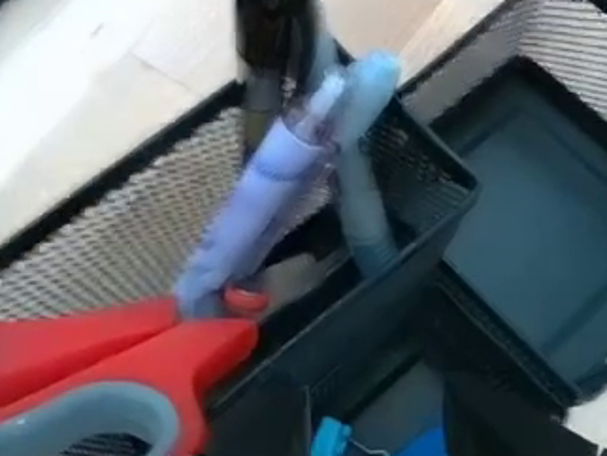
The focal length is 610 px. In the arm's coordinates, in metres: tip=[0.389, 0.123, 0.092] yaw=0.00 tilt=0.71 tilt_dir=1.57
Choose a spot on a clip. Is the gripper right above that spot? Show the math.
Clip: at (328, 443)
Going straight down, the gripper lands at: (349, 446)
Gap right in the image ≈ -0.007 m
Gap up in the image ≈ 0.001 m
Image right, in the arm's axes = (cos(yaw), sin(yaw)) = (cos(0.00), sin(0.00)) = (1.000, 0.000)
Image up, in the arm's axes = (-sin(yaw), cos(yaw)) = (0.000, 1.000)
Move = gap right × image right + gap up × image up = -0.007 × (1.000, 0.000) + 0.001 × (0.000, 1.000) = (-0.007, 0.001) m
Target = tip + move = (0.389, 0.123) + (-0.007, 0.001) = (0.382, 0.124) m
Distance to move = √((-0.007)² + 0.001²) = 0.007 m
Lined up (within 0.02 m)? 0.007 < 0.02, so yes
